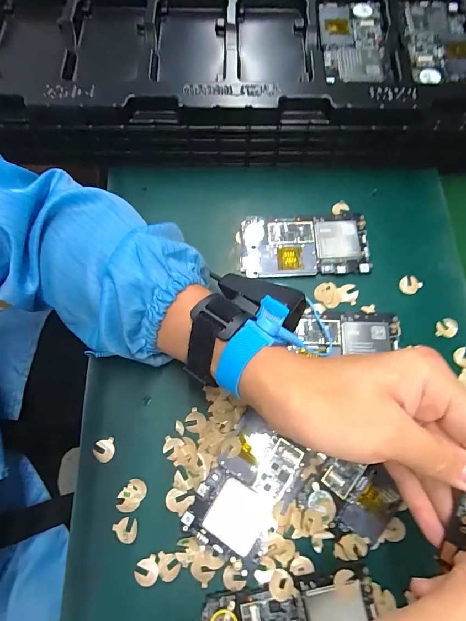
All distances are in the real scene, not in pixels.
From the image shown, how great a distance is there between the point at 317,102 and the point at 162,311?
25.1 centimetres

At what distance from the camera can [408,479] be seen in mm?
207

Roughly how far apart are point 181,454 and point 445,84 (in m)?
0.424

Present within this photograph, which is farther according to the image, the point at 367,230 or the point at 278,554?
the point at 367,230

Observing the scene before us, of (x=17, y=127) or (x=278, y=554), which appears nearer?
(x=278, y=554)

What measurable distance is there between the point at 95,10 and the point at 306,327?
411mm

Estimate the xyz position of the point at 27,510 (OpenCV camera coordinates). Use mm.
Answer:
(-233, 232, 393)

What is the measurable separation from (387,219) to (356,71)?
14.8cm

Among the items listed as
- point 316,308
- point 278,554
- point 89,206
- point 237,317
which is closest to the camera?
point 237,317

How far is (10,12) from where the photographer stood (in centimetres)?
39.0

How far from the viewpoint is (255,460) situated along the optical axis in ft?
0.903

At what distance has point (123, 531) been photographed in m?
0.264

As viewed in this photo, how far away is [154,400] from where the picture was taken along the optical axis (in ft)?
0.991

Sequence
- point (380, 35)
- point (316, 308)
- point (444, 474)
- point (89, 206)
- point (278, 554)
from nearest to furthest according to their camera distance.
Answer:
point (444, 474)
point (278, 554)
point (89, 206)
point (316, 308)
point (380, 35)

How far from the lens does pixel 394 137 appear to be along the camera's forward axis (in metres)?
0.348

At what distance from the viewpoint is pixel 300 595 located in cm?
24.4

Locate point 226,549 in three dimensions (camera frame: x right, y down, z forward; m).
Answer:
(-0.004, 0.183, 0.256)

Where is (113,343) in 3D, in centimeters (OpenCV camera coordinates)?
(-8.9, 2.6, 26.3)

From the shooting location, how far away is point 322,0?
0.390 metres

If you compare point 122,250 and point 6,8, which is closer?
point 122,250

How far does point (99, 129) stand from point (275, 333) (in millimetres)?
274

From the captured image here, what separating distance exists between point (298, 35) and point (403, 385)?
0.401m

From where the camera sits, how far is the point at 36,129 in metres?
0.349
